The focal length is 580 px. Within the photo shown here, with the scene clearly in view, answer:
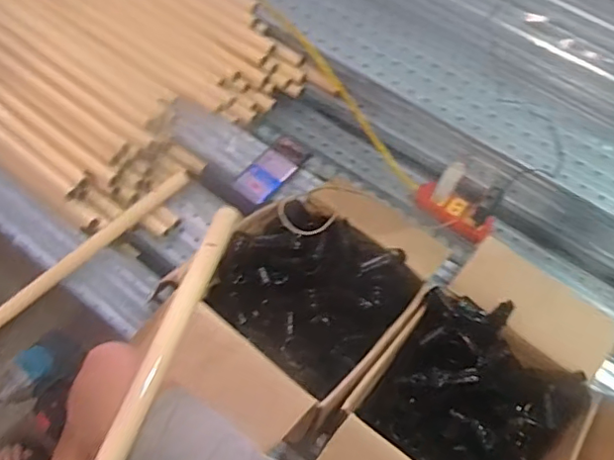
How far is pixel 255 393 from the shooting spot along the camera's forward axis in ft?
2.547

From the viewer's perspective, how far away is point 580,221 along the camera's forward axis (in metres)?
1.100

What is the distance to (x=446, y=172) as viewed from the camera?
3.626 feet

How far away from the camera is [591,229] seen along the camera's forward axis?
1.095 m

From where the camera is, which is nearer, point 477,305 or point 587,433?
point 587,433

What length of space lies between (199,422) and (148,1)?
117.5cm

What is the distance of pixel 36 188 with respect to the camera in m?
1.502

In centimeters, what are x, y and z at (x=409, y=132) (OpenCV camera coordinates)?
(20.2, -19.1, 115.3)

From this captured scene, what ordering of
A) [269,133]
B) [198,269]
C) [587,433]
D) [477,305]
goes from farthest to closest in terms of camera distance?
[269,133] → [477,305] → [587,433] → [198,269]

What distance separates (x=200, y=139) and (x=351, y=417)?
0.622m

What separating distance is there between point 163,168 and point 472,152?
58.7 cm

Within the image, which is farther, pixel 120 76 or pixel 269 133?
pixel 120 76

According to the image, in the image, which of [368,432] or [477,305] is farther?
[477,305]

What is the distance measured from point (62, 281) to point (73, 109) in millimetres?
647

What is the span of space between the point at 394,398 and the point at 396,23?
752mm

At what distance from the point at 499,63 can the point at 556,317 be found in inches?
19.49

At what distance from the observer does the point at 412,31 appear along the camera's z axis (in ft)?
3.950

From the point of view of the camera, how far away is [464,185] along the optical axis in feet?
3.930

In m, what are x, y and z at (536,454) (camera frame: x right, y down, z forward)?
(0.356, 0.349, 0.893)

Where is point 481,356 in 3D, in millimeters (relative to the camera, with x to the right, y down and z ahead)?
(281, 204, 928)

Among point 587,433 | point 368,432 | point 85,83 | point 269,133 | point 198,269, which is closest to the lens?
point 198,269

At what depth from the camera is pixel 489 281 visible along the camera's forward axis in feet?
3.128

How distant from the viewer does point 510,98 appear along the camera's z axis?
3.671 feet
